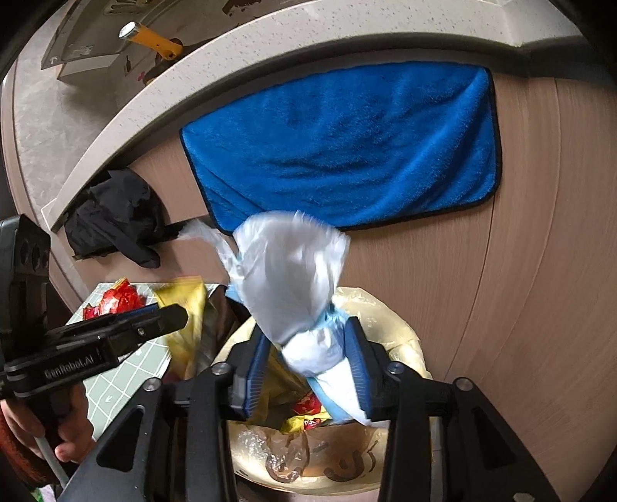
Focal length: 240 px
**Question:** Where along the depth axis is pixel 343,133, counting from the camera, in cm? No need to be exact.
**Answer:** 20

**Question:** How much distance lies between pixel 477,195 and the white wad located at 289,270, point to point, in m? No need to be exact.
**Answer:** 0.23

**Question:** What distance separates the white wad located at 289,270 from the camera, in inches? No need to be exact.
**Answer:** 4

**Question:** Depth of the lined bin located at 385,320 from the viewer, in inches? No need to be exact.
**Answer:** 9

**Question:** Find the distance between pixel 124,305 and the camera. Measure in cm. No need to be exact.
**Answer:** 34

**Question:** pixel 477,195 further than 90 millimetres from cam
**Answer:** Yep

